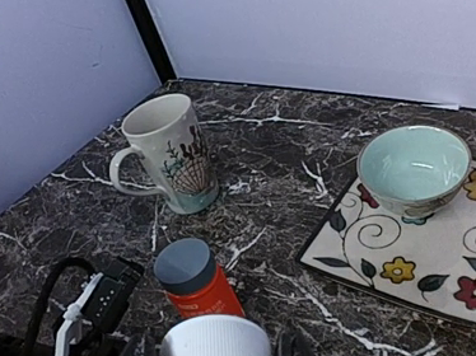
How wide do my fingers need to spread to hold the grey cap? Answer in millimetres.
roughly 48 mm
Distance, the grey cap at pixel (185, 265) to the floral plate at pixel (443, 263)? Answer in millimetres.
It comes to 243 mm.
